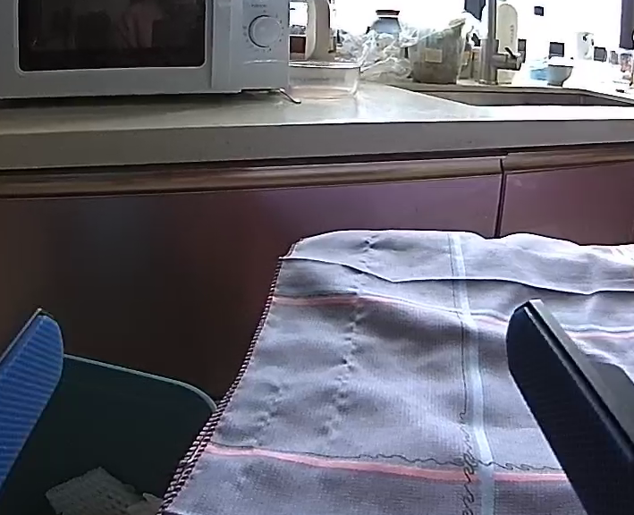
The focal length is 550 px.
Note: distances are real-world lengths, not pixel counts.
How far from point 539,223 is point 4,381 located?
82.1 centimetres

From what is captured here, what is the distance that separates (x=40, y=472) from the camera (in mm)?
391

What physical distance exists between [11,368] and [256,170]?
1.811 feet

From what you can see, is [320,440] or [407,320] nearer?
[320,440]

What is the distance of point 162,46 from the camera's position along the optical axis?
714mm

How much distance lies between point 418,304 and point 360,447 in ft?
0.46

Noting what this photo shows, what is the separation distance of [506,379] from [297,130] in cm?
40.5

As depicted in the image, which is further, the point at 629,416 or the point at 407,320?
the point at 407,320

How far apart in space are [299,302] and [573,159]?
0.60 meters

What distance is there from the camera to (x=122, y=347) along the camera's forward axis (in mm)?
661

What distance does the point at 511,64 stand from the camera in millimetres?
1242

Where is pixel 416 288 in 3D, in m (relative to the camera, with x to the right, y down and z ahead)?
(0.072, 0.024, 0.399)

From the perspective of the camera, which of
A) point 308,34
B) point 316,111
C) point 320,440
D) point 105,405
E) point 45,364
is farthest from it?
point 308,34

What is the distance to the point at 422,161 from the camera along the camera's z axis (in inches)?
27.30

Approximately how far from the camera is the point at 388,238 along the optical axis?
47.7 centimetres

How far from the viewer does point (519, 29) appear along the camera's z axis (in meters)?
1.26

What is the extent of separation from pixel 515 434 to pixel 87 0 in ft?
2.42

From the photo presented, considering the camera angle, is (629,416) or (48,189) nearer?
(629,416)

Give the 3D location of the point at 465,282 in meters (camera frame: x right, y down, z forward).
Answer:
(0.111, 0.021, 0.406)

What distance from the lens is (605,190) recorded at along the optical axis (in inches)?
32.78

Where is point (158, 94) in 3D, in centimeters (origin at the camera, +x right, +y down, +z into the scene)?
(-24.8, -25.0, 80.6)

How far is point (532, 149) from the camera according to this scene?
75.4cm

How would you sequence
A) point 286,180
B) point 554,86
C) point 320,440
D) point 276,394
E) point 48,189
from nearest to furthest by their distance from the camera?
point 320,440, point 276,394, point 48,189, point 286,180, point 554,86
